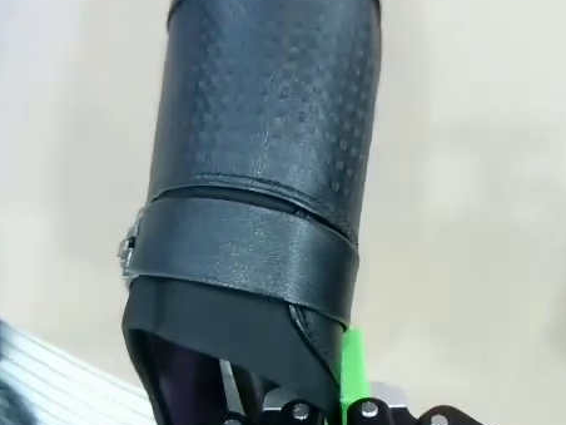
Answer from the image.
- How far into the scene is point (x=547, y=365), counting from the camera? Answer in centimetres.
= 28.9
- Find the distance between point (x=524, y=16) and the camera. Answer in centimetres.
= 25.9
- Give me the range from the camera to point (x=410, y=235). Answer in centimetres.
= 29.9
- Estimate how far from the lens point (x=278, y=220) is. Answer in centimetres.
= 11.0
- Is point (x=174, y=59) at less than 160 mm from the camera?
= yep
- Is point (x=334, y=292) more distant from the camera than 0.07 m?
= yep
